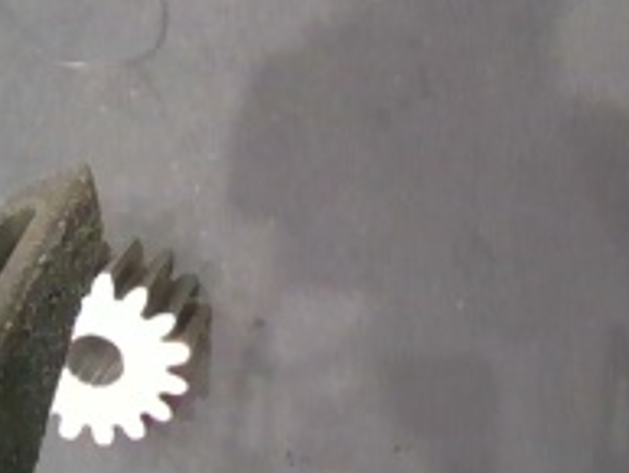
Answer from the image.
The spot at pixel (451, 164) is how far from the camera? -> Roughly 11.4 inches.
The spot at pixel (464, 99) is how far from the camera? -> Roughly 11.2 inches.
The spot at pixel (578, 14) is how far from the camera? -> Roughly 10.8 inches.
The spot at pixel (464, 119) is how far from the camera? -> Roughly 11.2 inches.
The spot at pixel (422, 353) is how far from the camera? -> Roughly 12.2 inches.
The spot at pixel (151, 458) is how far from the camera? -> Roughly 13.0 inches.
